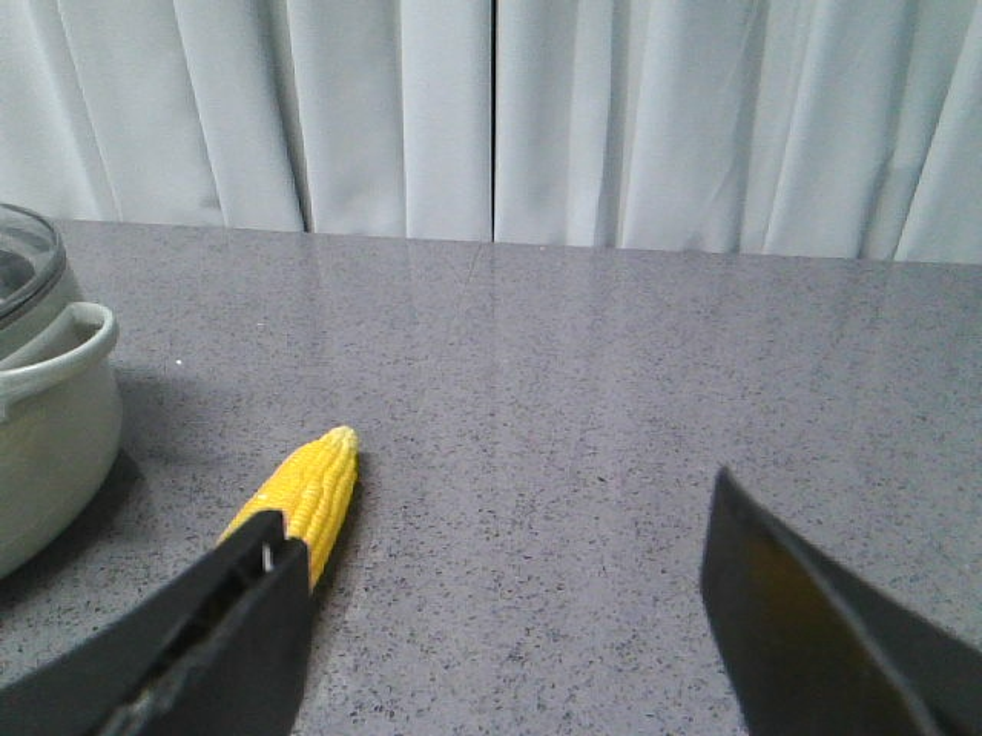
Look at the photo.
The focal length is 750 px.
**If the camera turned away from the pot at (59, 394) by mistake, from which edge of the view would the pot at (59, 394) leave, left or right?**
left

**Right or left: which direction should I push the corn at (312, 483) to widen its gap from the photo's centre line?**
left

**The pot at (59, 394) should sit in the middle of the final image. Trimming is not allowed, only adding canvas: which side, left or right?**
left

